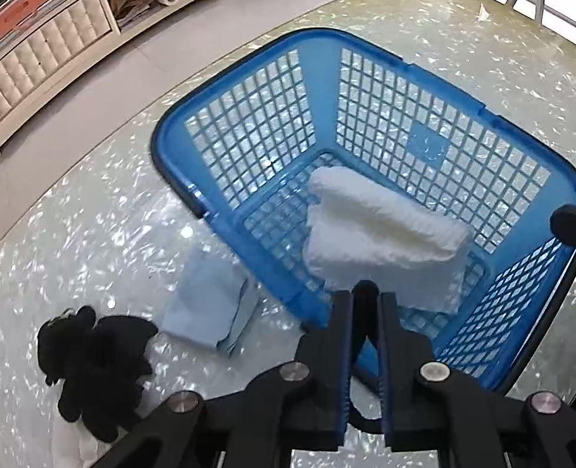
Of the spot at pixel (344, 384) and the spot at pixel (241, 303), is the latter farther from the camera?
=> Yep
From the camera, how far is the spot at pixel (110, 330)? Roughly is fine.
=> Roughly 0.29 m
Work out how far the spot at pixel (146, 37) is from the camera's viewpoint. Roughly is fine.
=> Roughly 1.34 m
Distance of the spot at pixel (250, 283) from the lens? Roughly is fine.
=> Roughly 0.31 m
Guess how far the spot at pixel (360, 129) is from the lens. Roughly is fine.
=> Roughly 0.31 m
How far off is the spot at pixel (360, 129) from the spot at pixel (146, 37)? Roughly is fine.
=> Roughly 1.46 m
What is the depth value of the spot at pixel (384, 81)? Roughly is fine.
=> Roughly 0.25 m
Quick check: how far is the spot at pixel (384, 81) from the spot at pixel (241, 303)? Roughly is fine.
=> Roughly 0.21 m
